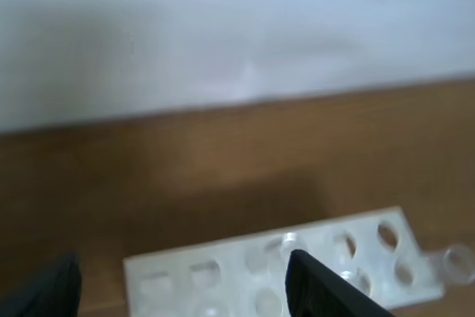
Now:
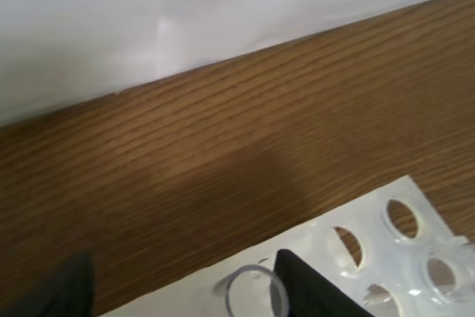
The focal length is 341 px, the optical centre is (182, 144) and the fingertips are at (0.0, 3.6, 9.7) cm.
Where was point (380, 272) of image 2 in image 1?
[365, 263]
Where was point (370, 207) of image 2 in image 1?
[368, 223]
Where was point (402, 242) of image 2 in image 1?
[384, 250]
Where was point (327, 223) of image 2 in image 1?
[337, 228]
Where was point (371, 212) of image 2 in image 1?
[368, 227]
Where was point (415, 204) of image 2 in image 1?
[399, 227]
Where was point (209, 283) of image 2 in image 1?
[256, 246]
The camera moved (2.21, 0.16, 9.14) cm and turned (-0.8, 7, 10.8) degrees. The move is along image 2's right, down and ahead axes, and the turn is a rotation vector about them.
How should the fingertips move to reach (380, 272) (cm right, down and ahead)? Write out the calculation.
Match in image 1: (365, 263)
Lens distortion: small
Without the rotation = (365, 263) rotated by (0.8, -7, -10.8) degrees = (331, 221)
Parallax in y = 221 - 272 = -51 px
Pixels from centre = 221 - 144 = 77 px
Depth = (focal length × move down - pixels from centre × move ahead) / parallax = (341 × 0.16 - 77 × 9.14) / (-51) = (54.56 - 703.78) / (-51) = -649.22 / (-51) = 12.7 cm
Right of the camera = (x - centre x) × depth / focal length = (380 - 182) × 12.7 / 341 = 7.4 cm
Down from the camera = (y - centre y) × depth / focal length = (272 - 144) × 12.7 / 341 = 4.8 cm
From the fingertips = (right, down, depth) - fingertips = (7.4, 4.8, 12.7) - (0.0, 3.6, 9.7) = (7.4, 1.2, 3.0) cm
Between the fingers? no
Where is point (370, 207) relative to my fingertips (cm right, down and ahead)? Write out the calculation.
Match in image 1: (368, 223)
Lens distortion: small
Without the rotation = (368, 223) rotated by (0.8, -7, -10.8) degrees = (327, 183)
Parallax in x = 327 - 370 = -43 px
Pixels from centre = 327 - 182 = 145 px
Depth = (focal length × move right - pixels from centre × move ahead) / parallax = (341 × 2.21 - 145 × 9.14) / (-43) = (753.61 - 1325.3) / (-43) = -571.69 / (-43) = 13.3 cm
Right of the camera = (x - centre x) × depth / focal length = (370 - 182) × 13.3 / 341 = 7.3 cm
Down from the camera = (y - centre y) × depth / focal length = (207 - 144) × 13.3 / 341 = 2.5 cm
From the fingertips = (right, down, depth) - fingertips = (7.3, 2.5, 13.3) - (0.0, 3.6, 9.7) = (7.3, -1.1, 3.6) cm
Between the fingers? no
